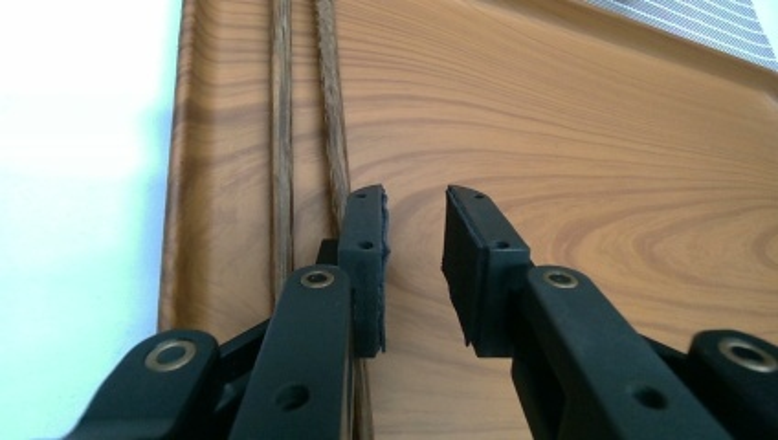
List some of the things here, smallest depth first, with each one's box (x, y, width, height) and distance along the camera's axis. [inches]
1. brown wooden chopstick: [272, 0, 22, 304], 4.8 in
2. brown wooden chopstick: [316, 0, 58, 440], 5.1 in
3. brown wooden tray: [160, 0, 618, 438], 7.4 in

